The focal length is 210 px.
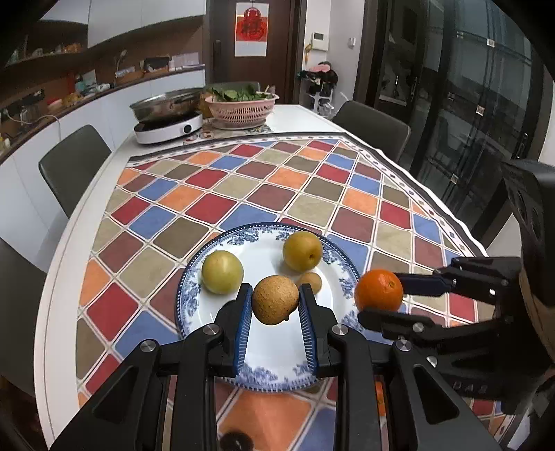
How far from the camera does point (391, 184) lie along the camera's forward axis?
44.8cm

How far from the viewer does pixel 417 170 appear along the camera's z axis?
1236mm

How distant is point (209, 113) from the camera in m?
0.667

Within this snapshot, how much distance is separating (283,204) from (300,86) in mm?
2128

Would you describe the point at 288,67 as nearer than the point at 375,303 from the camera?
No

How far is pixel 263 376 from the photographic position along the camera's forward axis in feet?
0.552

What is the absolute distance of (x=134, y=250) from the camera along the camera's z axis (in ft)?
0.905

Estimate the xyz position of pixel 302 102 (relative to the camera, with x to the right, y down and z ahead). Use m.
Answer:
(0.296, -1.414, 1.938)

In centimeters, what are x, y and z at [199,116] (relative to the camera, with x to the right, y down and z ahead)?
(-24.9, -39.3, 59.1)

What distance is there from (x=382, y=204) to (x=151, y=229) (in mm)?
427

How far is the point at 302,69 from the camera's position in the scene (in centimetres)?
169.4

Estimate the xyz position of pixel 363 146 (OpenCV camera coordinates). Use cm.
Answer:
(28.6, -29.2, 60.9)

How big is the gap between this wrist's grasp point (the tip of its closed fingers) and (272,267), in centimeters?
13.6

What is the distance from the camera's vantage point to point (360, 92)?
4.745ft

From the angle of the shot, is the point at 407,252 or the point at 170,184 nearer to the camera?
the point at 407,252

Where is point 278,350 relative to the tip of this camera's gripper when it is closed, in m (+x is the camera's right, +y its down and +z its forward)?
(0.004, 0.081, 0.064)

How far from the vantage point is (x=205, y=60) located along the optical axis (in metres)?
1.366

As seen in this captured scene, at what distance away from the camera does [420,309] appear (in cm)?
22.7

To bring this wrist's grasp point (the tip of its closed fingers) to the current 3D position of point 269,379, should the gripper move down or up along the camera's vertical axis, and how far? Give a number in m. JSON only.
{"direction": "down", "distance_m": 0.098}

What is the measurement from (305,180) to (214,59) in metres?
2.059

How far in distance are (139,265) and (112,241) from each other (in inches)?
3.56

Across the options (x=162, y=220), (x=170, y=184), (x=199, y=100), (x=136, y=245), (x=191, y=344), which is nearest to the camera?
(x=191, y=344)

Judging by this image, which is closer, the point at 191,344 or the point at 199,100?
the point at 191,344

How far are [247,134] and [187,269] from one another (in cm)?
51.4

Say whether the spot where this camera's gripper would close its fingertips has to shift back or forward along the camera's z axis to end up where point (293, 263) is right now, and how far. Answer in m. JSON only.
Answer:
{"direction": "forward", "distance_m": 0.114}

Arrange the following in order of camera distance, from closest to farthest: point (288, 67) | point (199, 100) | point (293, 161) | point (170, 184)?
point (170, 184)
point (293, 161)
point (199, 100)
point (288, 67)

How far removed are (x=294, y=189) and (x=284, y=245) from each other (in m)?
0.178
